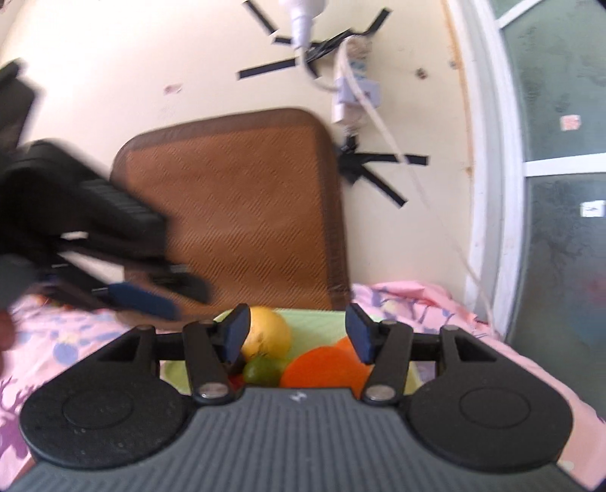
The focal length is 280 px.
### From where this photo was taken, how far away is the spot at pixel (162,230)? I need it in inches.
around 4.1 in

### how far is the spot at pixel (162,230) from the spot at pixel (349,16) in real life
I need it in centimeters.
around 54.6 cm

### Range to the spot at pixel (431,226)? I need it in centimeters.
around 45.6 cm

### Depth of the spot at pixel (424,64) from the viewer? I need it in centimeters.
around 42.1 cm

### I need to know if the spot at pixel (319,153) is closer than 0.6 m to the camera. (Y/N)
Y

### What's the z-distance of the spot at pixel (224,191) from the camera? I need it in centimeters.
around 42.1 cm

